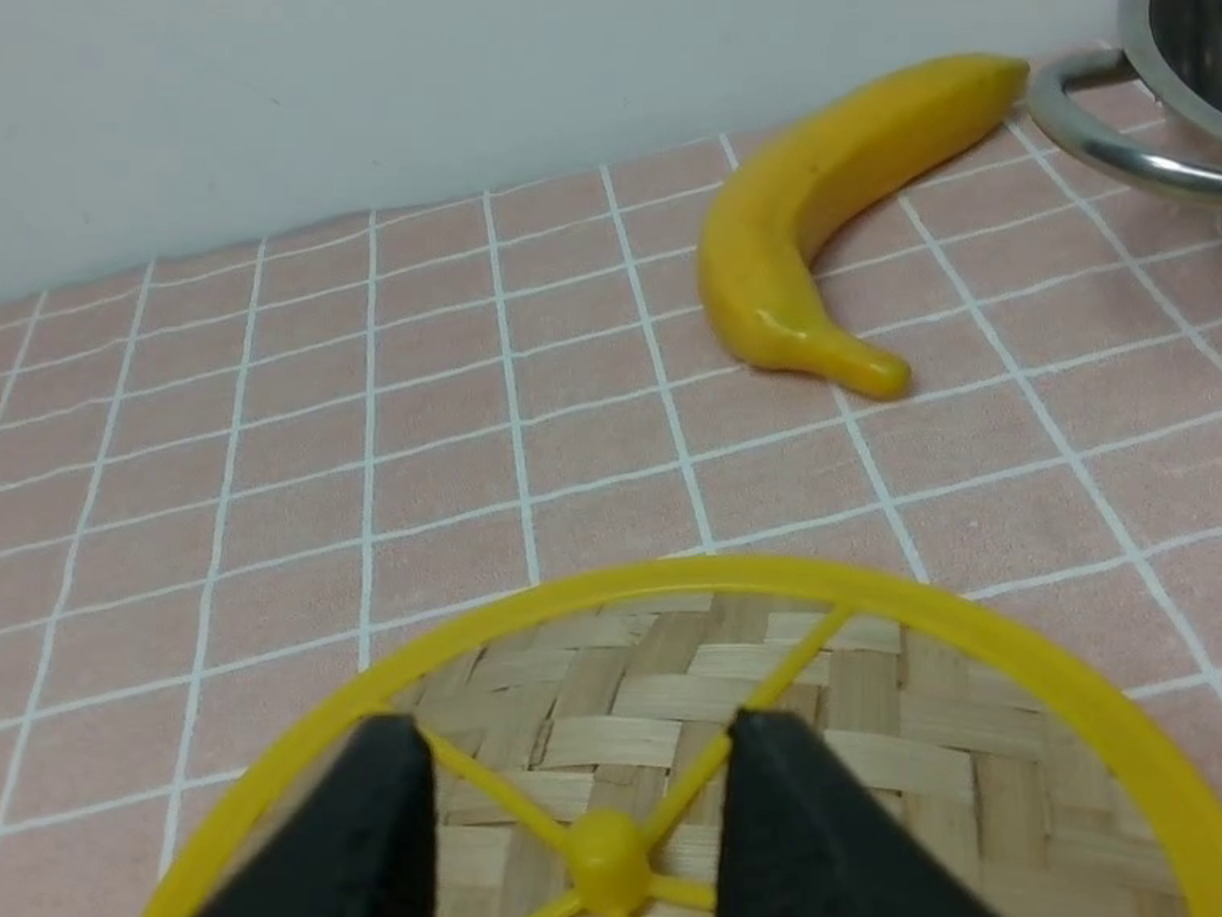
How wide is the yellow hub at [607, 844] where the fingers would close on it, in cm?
About 1.4 cm, judging by the image.
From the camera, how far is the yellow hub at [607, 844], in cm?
25.6 cm from the camera.
